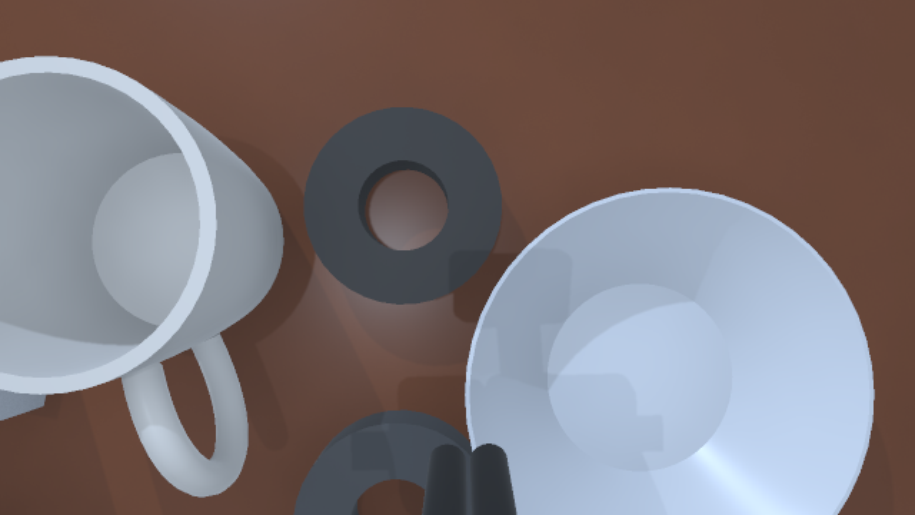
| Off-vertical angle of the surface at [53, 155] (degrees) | 4 |
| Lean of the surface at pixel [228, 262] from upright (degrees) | 1 |
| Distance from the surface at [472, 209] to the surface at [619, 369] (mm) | 83 |
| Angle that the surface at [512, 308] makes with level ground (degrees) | 45 |
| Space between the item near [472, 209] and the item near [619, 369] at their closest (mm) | 16 |
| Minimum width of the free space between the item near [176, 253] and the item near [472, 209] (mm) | 11 |
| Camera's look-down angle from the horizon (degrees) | 88 |
